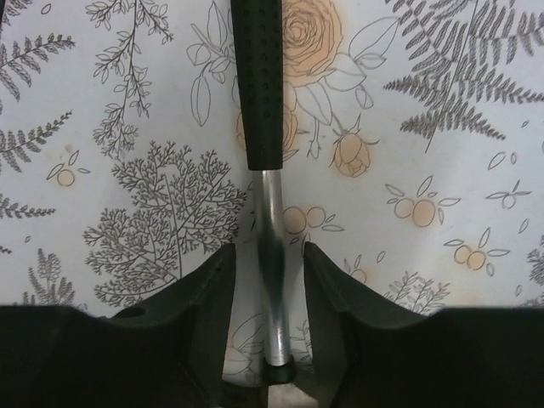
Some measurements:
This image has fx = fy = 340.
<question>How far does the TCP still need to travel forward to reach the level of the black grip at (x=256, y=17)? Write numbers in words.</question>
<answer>five centimetres</answer>
